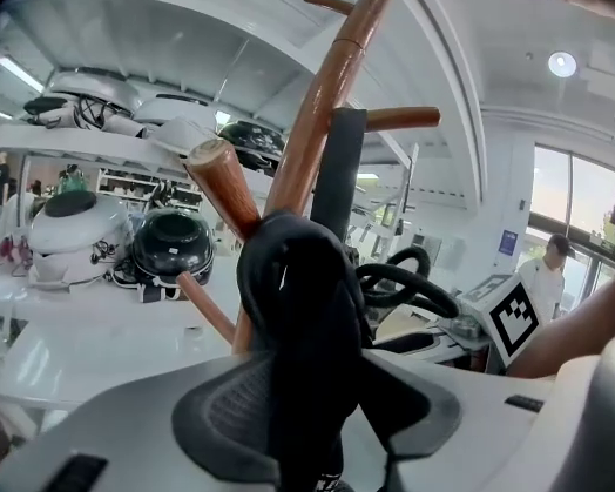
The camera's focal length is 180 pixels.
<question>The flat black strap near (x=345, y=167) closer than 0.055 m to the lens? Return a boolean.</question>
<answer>False</answer>
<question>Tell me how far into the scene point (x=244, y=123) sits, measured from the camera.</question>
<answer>0.581 m</answer>
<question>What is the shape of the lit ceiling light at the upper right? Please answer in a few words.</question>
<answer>Round, like a disc</answer>
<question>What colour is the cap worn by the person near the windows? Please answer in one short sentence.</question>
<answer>The cap is black.</answer>
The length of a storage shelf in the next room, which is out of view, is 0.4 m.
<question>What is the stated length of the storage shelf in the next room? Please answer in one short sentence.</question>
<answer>The stated length of the storage shelf is 0.4 m.</answer>
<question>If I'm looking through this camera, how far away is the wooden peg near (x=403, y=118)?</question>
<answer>0.117 m</answer>
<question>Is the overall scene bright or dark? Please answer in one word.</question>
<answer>Bright</answer>
